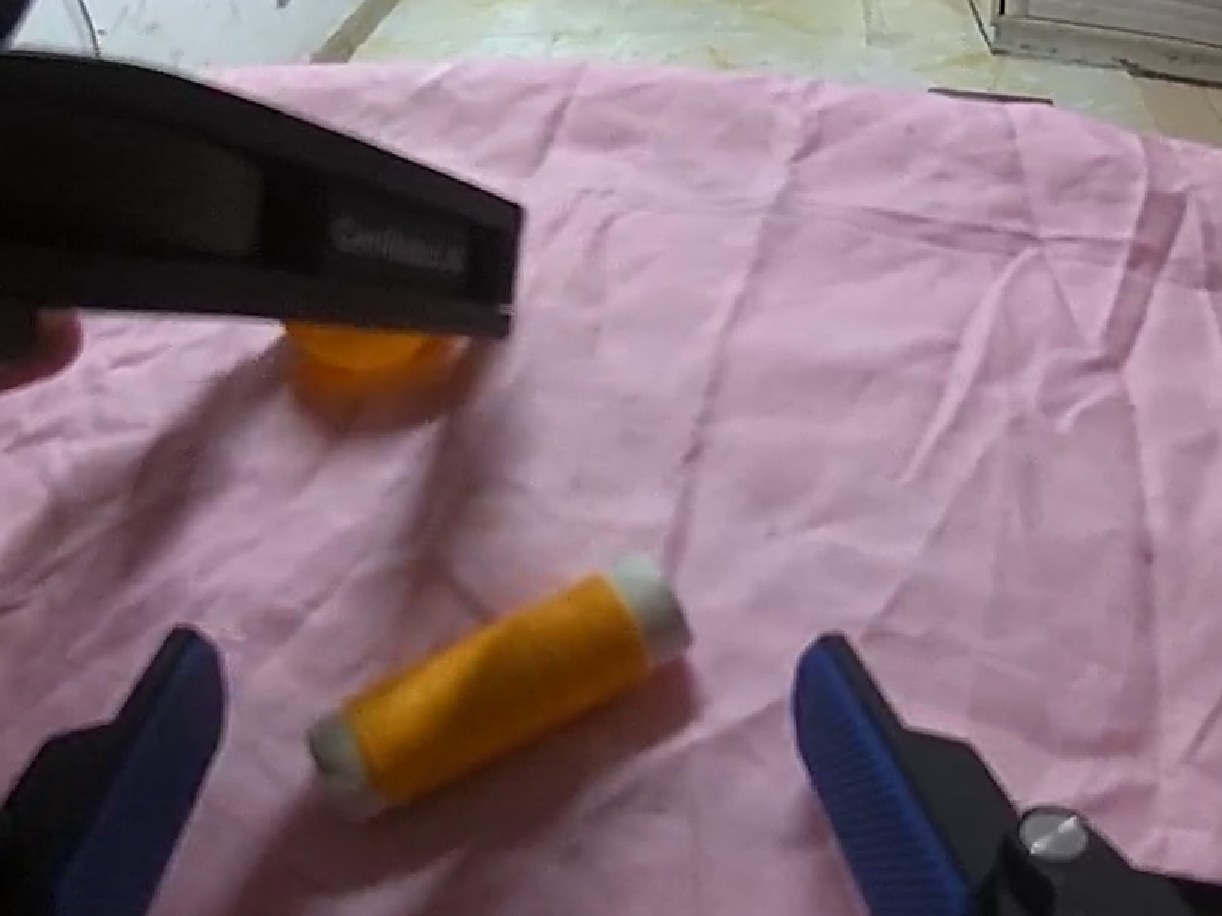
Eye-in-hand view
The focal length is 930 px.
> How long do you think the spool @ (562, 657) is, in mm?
56 mm
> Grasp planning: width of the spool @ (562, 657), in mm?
17 mm
